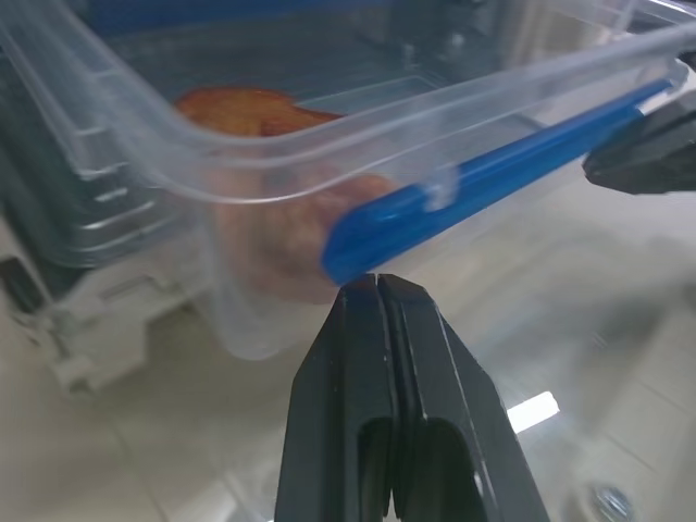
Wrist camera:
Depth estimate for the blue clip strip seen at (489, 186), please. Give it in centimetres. 11.0 cm
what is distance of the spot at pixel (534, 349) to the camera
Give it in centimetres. 18.6 cm
